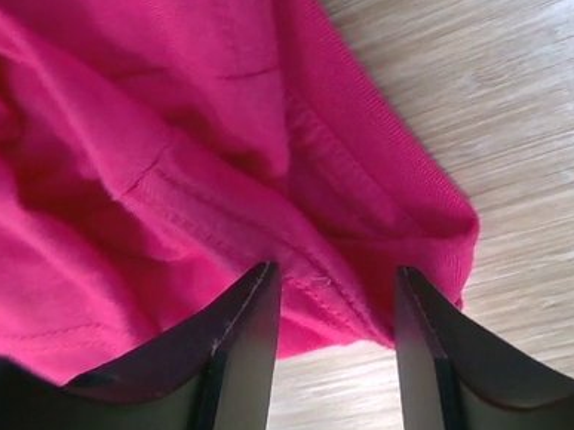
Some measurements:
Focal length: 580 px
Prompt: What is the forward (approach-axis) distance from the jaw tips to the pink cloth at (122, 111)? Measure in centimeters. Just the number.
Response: 2.1

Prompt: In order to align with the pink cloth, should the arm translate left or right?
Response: left

